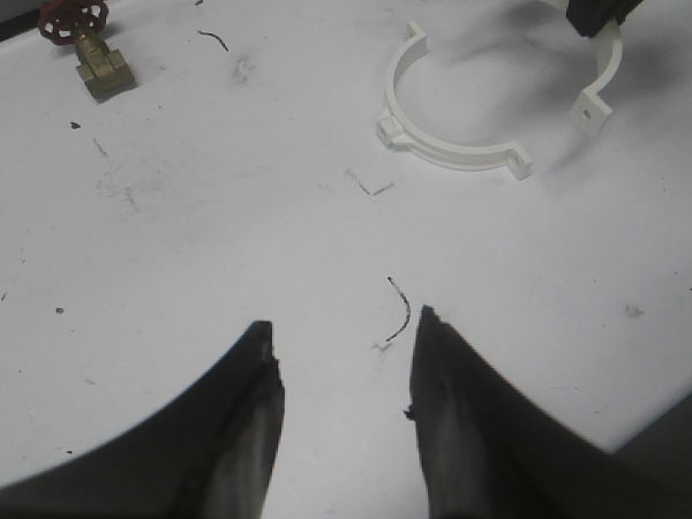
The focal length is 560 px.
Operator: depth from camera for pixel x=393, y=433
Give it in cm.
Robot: 31.9
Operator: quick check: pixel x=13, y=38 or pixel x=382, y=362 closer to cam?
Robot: pixel x=382, y=362
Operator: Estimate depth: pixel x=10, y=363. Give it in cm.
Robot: 34.1
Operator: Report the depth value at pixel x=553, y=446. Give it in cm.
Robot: 7.5
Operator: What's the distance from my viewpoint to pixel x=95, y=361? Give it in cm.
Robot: 34.0
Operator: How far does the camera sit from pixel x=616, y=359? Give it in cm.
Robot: 33.4
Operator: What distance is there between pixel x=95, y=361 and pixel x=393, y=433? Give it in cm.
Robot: 17.9
